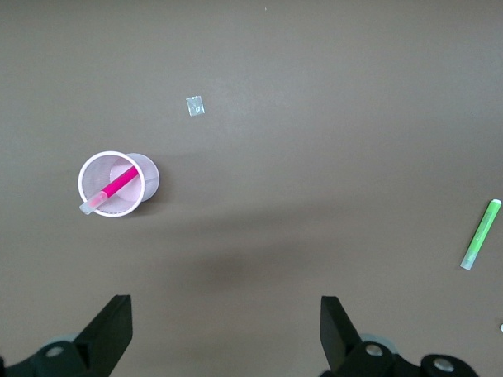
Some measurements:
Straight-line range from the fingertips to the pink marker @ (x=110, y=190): 34.3 cm.
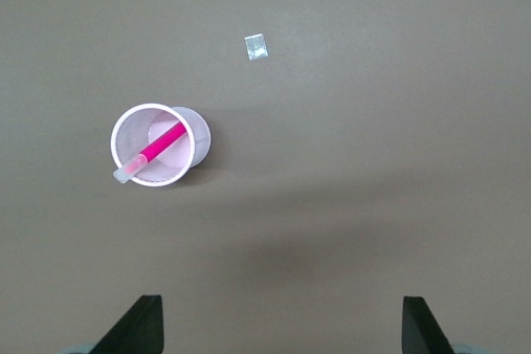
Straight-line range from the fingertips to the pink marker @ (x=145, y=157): 33.2 cm.
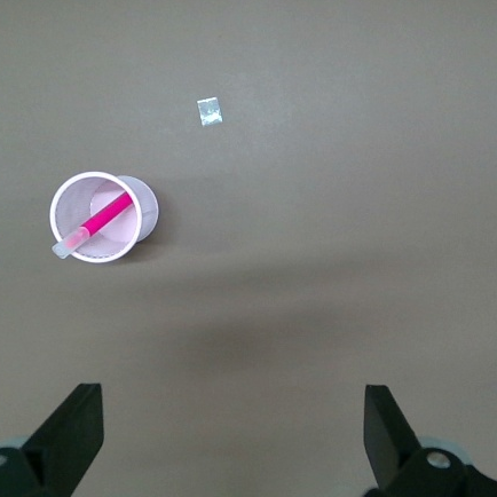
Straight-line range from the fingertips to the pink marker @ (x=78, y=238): 32.1 cm.
